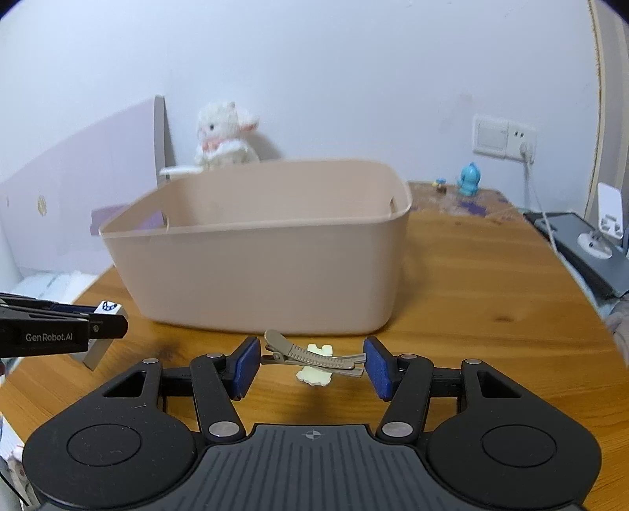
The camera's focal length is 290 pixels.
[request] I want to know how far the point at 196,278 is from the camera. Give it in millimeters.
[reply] 226 mm
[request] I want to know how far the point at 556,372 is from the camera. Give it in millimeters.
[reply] 193 mm
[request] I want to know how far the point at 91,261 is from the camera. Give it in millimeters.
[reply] 881 mm
